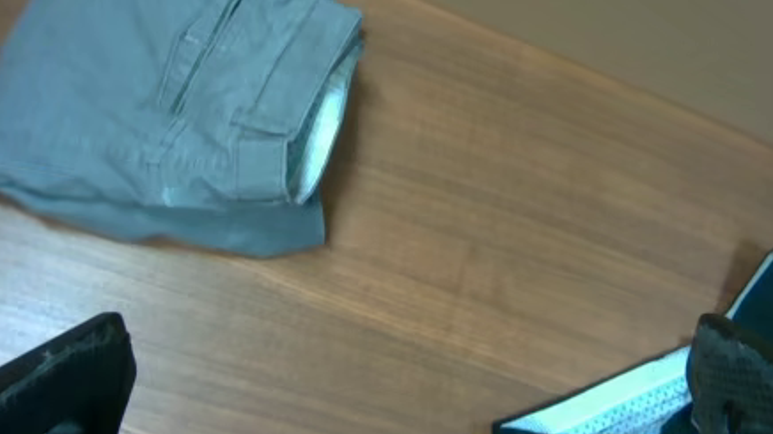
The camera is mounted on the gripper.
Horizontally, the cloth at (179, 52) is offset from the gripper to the left.
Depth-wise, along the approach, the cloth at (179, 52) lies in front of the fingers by 37 cm.
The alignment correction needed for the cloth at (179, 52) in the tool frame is 19 cm left and 7 cm down.
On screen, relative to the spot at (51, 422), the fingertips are higher.
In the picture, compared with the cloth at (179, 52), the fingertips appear lower.
